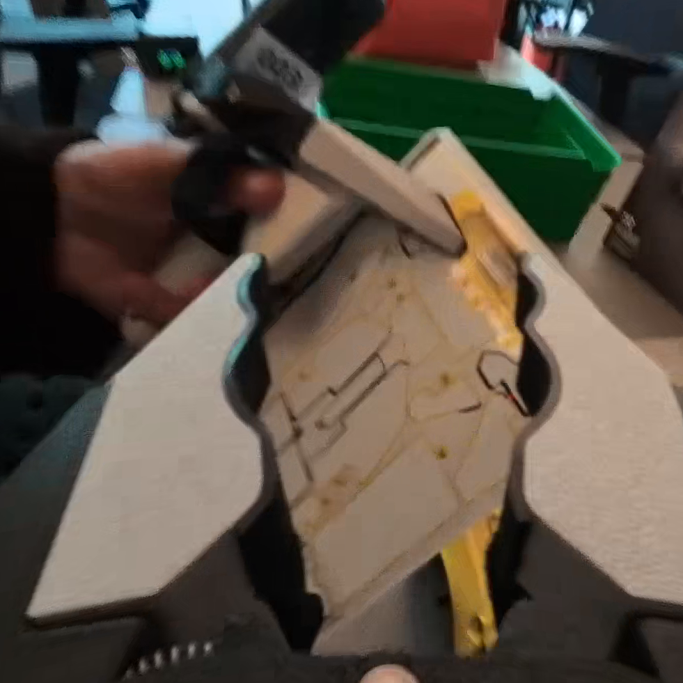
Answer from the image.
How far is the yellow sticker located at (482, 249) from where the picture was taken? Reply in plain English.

The yellow sticker located at (482, 249) appears at a camera distance of 0.164 m.

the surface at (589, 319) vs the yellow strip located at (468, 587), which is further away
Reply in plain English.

Of the surface at (589, 319) and the yellow strip located at (468, 587), the more distant from the viewpoint is the yellow strip located at (468, 587).

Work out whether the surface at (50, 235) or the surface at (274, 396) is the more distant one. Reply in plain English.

Of the pair the surface at (50, 235) and the surface at (274, 396), the one farther out is the surface at (50, 235).

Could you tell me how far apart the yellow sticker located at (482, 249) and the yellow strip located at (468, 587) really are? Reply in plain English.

In the real scene, the yellow sticker located at (482, 249) and the yellow strip located at (468, 587) are separated by 0.159 m, point to point.

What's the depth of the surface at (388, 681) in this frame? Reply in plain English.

The camera sees the surface at (388, 681) at a depth of 0.053 m.

